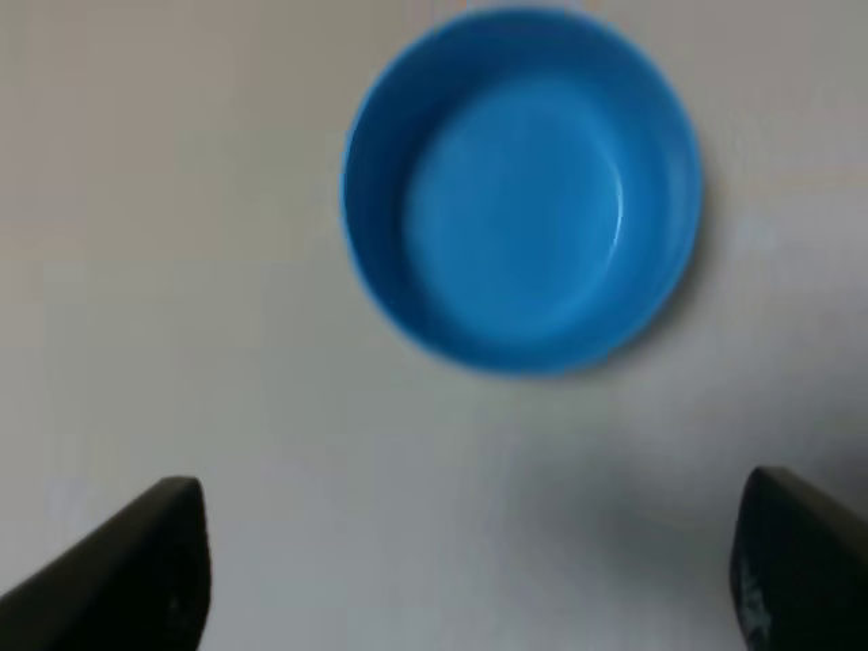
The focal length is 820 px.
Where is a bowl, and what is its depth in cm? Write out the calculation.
Position in the image: (522, 175)
Endpoints: (342, 181), (700, 199)
Size in pixels = sqrt((700 - 342)**2 + (199 - 181)**2) = 358 px
Real size ~ 11.9 cm
Distance = focal length * real size / size in pixels = 820 * 11.9 / 358 = 27.3 cm
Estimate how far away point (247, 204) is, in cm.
30.9
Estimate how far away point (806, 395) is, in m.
0.313
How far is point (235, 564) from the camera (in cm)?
30.6
